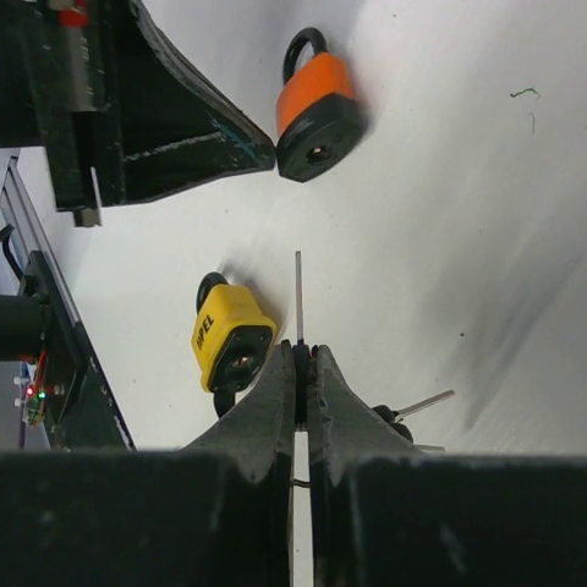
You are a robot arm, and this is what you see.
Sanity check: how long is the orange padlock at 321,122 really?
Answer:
6.8 centimetres.
